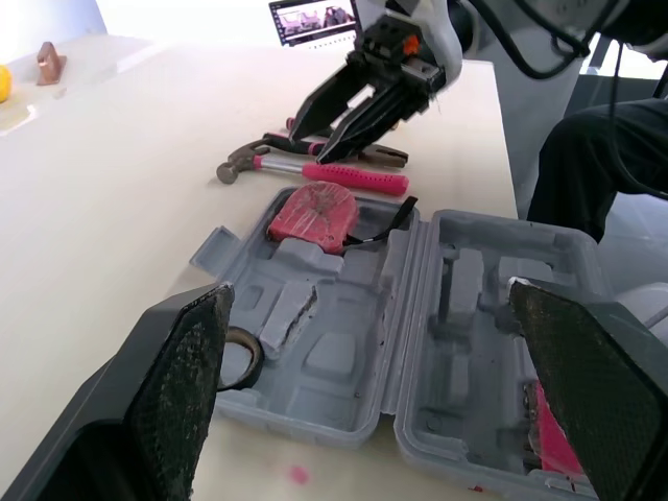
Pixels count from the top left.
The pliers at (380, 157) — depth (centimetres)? approximately 40.9 centimetres
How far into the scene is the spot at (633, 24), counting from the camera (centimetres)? approximately 26.8 centimetres
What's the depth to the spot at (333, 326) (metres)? approximately 0.240 metres
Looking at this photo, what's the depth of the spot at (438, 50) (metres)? approximately 0.260 metres
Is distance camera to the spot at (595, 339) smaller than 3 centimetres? no
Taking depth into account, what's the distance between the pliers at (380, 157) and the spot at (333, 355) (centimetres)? approximately 24.1 centimetres
